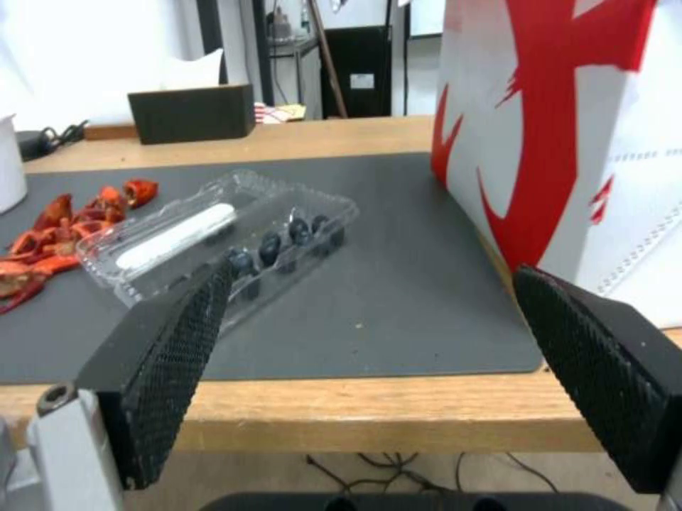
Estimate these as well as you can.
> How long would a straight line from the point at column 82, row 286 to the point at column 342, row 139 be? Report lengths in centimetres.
Approx. 46.6 cm.
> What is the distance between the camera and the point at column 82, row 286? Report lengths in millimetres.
Approx. 326 mm.
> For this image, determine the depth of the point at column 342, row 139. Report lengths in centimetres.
Approx. 67.1 cm.
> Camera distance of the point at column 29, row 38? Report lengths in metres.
Approx. 0.749 m.
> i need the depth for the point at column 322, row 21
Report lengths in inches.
Approx. 99.2 in.
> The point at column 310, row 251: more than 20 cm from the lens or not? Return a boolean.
True
